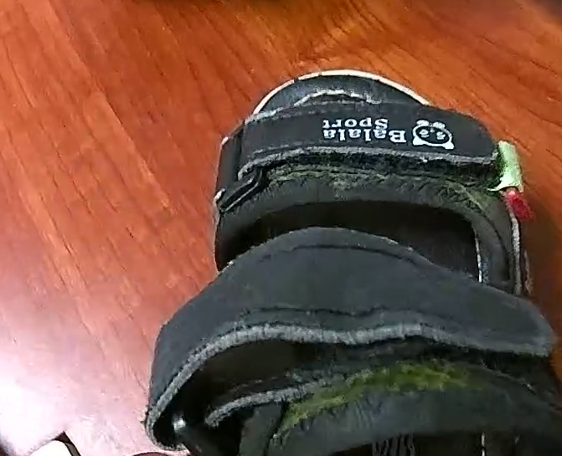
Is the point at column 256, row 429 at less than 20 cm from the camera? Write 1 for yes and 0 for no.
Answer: 1
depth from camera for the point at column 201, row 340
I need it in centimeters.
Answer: The point at column 201, row 340 sits about 8 cm away.
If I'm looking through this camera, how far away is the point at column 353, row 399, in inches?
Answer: Roughly 3 in.
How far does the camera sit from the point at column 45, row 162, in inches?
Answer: I'd estimate 9 in.
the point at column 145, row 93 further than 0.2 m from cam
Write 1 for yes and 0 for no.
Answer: 1
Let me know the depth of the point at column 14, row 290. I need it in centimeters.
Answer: Depth: 21 cm.
